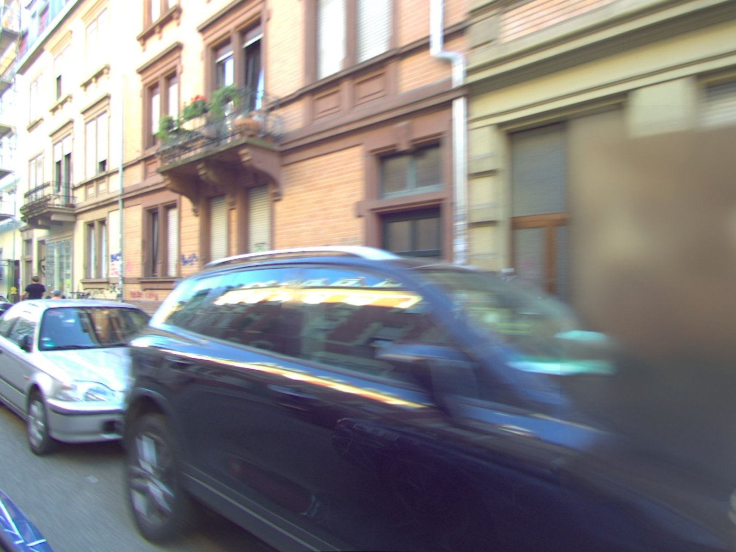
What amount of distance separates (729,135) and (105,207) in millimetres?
15560

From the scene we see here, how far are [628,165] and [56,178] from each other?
20318 millimetres

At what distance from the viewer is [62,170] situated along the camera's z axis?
1747 centimetres

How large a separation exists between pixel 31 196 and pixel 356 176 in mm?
15691

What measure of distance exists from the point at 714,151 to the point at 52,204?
21.0m

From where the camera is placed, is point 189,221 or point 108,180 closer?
point 189,221

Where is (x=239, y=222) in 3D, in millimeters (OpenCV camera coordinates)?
(-2755, -1109, 9834)

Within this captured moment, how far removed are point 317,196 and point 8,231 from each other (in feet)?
73.2

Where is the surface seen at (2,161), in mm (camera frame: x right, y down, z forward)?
(-18953, -5774, 23590)

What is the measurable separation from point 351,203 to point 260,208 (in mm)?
2770

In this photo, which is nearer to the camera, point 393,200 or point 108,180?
point 393,200

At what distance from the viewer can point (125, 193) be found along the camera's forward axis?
1339 centimetres

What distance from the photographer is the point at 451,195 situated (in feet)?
21.2

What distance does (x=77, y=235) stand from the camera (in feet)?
53.6

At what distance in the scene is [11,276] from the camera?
22.9 meters

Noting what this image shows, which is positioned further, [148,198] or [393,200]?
[148,198]

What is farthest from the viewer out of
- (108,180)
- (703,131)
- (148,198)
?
(108,180)

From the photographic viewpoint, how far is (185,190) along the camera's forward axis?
1067cm

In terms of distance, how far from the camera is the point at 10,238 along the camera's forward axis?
22407mm

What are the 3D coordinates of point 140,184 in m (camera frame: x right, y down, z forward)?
(-6.40, -2.50, 12.85)

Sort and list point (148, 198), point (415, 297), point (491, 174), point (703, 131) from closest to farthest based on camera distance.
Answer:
1. point (415, 297)
2. point (703, 131)
3. point (491, 174)
4. point (148, 198)

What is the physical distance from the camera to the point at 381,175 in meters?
7.53

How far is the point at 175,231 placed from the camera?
1205 cm
